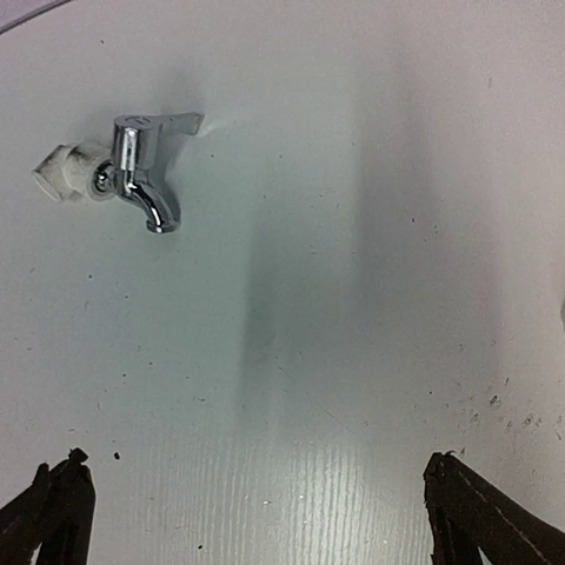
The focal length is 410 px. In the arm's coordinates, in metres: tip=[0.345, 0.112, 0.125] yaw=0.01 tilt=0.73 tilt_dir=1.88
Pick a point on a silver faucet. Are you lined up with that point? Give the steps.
Silver faucet: pixel (130, 175)
Spot straight below the gripper: (320, 424)
Error right in the image: about -0.110 m
Error up in the image: about 0.150 m
Image right, in the arm's axes = (cos(yaw), sin(yaw)) = (cos(0.01), sin(0.01)) = (1.000, 0.010)
Image up, in the arm's axes = (-sin(yaw), cos(yaw)) = (-0.010, 1.000)
Move = error right * image right + error up * image up = -0.110 * (1.000, 0.010) + 0.150 * (-0.010, 1.000) = (-0.112, 0.149) m
New position = tip + move = (0.345, 0.112) + (-0.112, 0.149) = (0.233, 0.261) m
Distance to move = sqrt((-0.112)^2 + 0.149^2) = 0.186 m
Lined up (within 0.02 m)? 0.186 >= 0.02, so no
